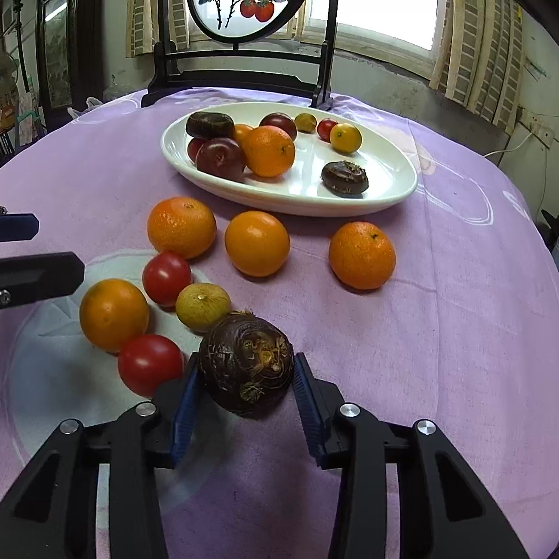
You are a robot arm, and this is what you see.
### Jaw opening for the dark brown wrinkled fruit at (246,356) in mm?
~43mm

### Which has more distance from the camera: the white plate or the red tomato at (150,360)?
The white plate

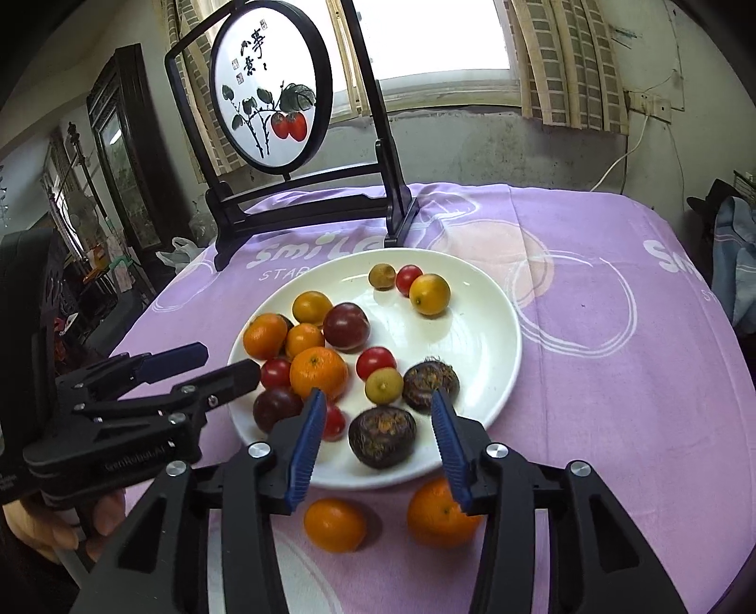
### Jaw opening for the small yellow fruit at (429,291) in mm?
~37mm

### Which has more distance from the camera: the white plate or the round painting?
The round painting

